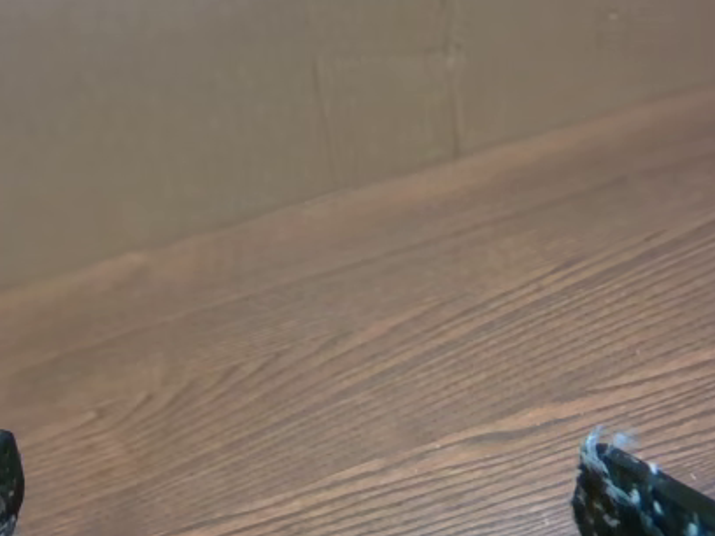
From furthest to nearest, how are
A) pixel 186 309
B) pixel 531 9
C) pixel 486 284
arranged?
1. pixel 531 9
2. pixel 186 309
3. pixel 486 284

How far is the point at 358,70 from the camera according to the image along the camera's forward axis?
59.6 cm

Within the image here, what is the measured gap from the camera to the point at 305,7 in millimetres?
554

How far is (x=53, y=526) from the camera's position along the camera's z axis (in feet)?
0.989

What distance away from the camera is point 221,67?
553 mm

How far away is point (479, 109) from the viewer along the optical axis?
654mm

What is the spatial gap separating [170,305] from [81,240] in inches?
6.70

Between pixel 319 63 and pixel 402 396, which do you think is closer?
pixel 402 396

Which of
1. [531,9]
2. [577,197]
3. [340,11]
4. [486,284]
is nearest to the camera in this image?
[486,284]

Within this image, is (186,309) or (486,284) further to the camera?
(186,309)

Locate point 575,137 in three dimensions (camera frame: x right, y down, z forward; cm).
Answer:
(24.0, -14.5, 65.3)

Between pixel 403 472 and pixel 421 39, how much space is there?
46.1 cm

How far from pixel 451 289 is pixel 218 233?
27.8cm

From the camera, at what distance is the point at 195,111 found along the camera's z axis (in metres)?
0.563

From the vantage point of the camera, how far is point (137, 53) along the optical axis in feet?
1.721

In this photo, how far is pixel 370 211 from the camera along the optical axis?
0.580 meters

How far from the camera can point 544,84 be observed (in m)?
0.665

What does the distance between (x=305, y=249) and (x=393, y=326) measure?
0.511 feet

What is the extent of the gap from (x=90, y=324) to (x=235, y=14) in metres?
0.322

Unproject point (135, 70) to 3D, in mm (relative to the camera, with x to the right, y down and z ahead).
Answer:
(-214, -190, 530)

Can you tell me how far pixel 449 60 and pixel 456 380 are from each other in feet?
1.303

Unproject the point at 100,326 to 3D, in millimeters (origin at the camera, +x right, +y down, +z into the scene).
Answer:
(-222, 51, 475)

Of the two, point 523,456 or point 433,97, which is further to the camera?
point 433,97
